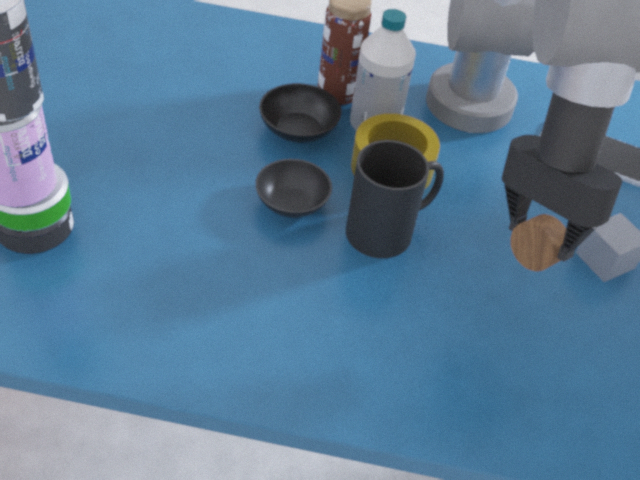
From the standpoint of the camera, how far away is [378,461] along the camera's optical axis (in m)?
0.787

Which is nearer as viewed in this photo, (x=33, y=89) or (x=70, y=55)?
(x=33, y=89)

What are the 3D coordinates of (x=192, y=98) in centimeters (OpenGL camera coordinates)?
(-17.4, 19.3, -110.4)

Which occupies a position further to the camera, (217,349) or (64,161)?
(64,161)

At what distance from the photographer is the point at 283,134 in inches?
40.35

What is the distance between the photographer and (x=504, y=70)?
1073mm

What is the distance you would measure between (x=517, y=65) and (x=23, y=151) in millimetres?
753

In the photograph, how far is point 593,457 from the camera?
2.593 ft

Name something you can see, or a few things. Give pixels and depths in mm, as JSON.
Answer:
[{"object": "bowl", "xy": [293, 187], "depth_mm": 999}, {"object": "mug", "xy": [388, 208], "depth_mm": 877}]

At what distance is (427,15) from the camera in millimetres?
2598

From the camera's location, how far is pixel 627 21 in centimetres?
63.5

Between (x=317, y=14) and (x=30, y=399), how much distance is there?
4.988ft

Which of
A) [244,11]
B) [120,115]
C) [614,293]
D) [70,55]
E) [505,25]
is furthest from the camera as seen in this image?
[244,11]

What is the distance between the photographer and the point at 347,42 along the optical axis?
1039mm

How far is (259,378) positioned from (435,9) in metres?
2.063

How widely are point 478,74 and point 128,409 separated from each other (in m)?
0.615

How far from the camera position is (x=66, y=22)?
3.921ft

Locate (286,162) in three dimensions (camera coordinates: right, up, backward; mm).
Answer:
(-41, 95, -994)
